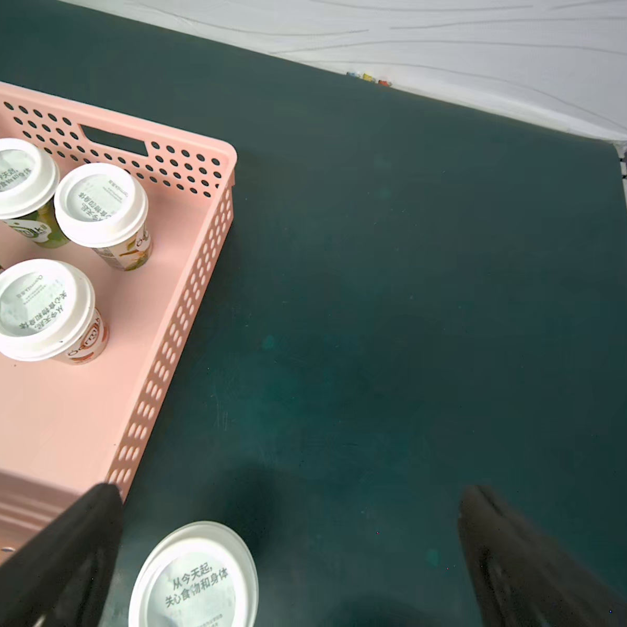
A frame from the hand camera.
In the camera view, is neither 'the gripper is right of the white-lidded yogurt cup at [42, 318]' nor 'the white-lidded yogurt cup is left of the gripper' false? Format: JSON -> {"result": "yes"}
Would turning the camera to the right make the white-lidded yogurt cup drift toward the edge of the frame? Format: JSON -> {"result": "yes"}
